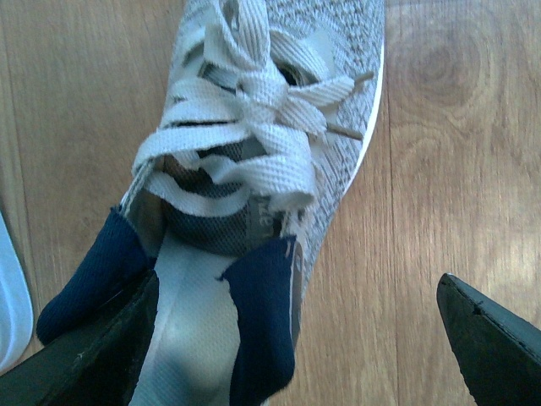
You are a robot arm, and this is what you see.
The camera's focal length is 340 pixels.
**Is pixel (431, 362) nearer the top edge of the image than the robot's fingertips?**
No.

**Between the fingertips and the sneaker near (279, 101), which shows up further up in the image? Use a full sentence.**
The sneaker near (279, 101) is further up in the image.

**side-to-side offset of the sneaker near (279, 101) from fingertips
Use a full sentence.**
To line the gripper up with the sneaker near (279, 101), it needs to move 6 mm to the left.

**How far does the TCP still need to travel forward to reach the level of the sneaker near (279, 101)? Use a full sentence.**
In the gripper's forward direction, the gap from the tips to the sneaker near (279, 101) measures 14 mm.

